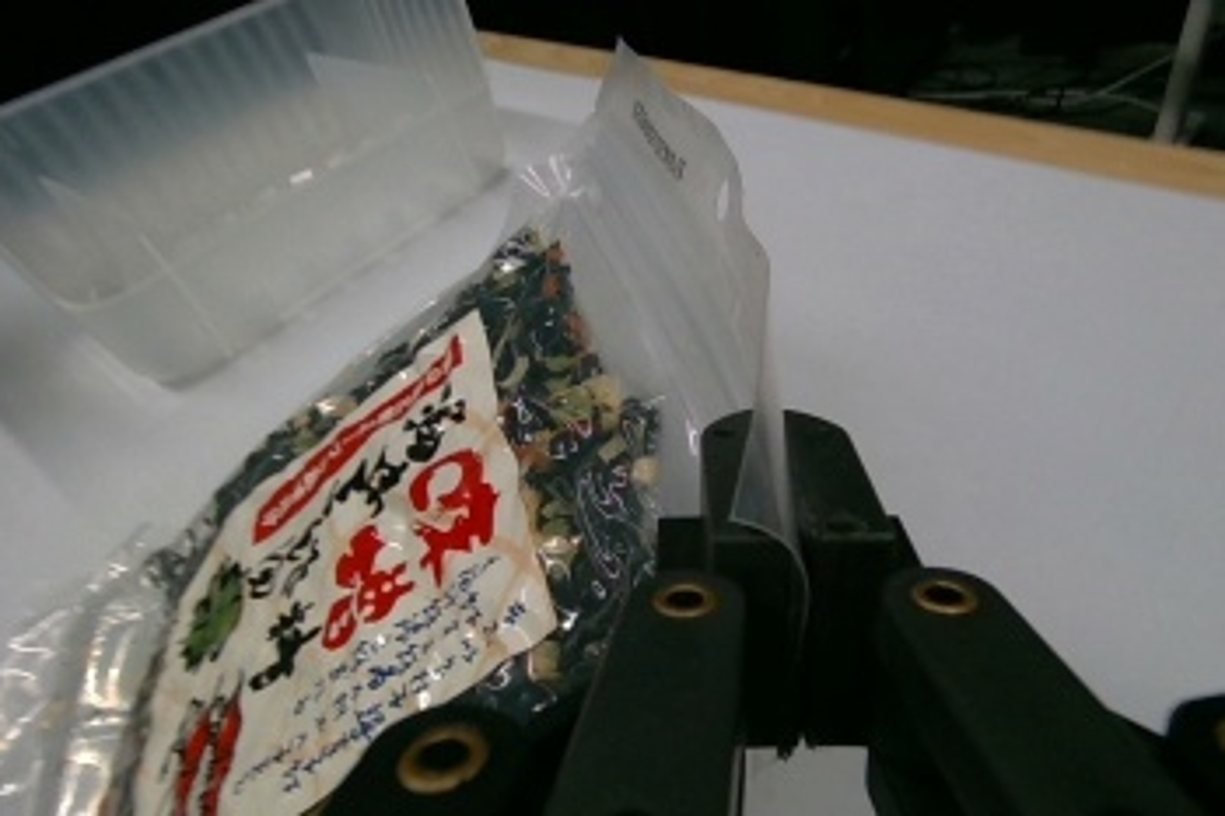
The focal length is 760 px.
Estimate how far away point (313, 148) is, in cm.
45.2
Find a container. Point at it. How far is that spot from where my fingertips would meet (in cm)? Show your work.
Where the fingertips would meet: pixel (765, 478), depth ≈ 11.2 cm
Container: pixel (197, 180), depth ≈ 41.2 cm
Forward = object depth - fingertip depth = 41.2 - 11.2 = 30.0 cm
Right of the fingertips ≈ -28.6 cm
Down from the fingertips ≈ -14.1 cm
Distance = √(forward² + right² + down²) = √(30.0² + (-28.6)² + (-14.1)²) = 43.8 cm
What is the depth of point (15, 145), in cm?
35.4
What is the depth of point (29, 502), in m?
0.297
